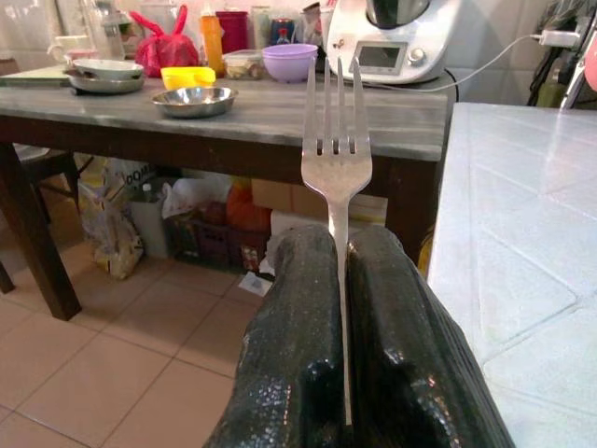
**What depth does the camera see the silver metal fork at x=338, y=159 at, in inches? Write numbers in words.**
Five inches.

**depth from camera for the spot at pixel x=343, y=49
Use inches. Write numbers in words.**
Thirty-six inches.

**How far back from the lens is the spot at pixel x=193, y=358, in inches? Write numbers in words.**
Forty-three inches.

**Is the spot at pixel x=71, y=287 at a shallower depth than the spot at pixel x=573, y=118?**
No.

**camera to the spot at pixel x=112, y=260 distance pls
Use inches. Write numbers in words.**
Fifty-five inches.

